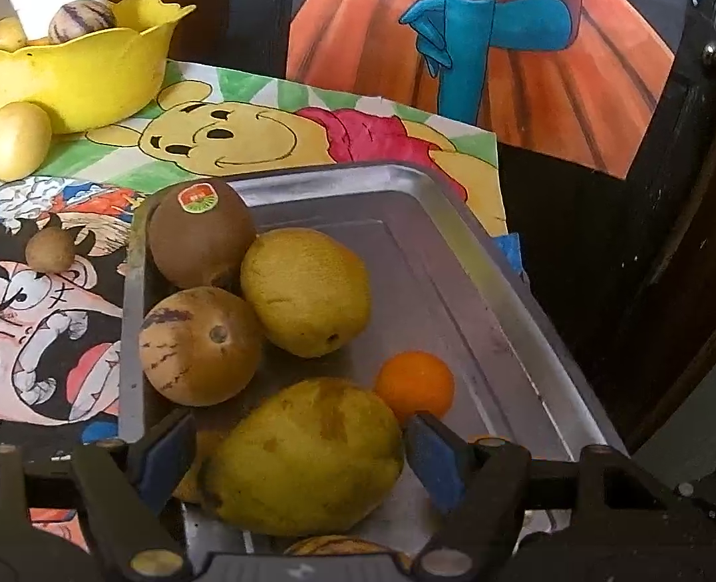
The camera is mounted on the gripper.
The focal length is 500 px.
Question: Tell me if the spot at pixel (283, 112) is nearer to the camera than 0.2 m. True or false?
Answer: False.

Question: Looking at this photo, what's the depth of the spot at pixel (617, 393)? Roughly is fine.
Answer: Around 0.87 m.

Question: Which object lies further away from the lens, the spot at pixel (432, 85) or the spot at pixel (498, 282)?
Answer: The spot at pixel (432, 85).

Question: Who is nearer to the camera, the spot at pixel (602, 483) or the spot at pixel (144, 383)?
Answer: The spot at pixel (602, 483).

